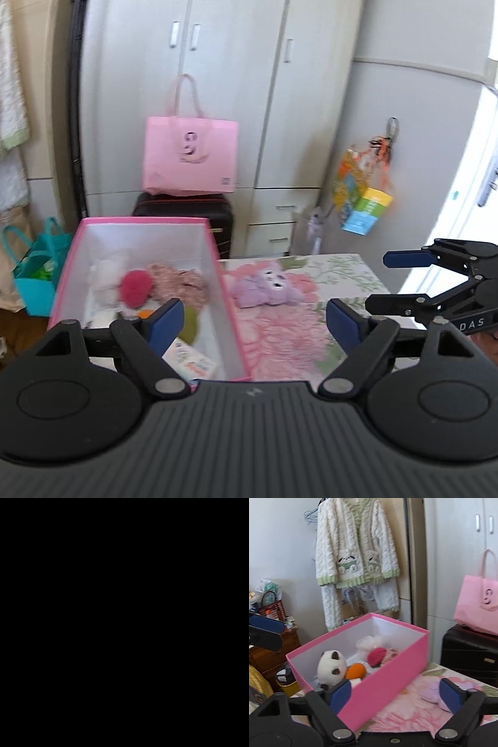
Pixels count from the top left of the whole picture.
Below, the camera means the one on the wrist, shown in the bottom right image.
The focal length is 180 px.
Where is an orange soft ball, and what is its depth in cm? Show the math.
Pixel: (355, 671)
Opposite edges: (346, 671), (366, 671)
Size in pixels = 366 - 346 = 20 px
Physical size ≈ 4.7 cm
Distance from the camera = focal length × physical size / size in pixels = 180 × 4.7 / 20 = 42.3 cm
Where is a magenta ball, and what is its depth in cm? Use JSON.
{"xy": [376, 655], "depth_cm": 46.8}
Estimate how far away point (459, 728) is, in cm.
5.8
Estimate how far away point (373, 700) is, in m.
0.326
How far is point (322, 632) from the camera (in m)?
1.694
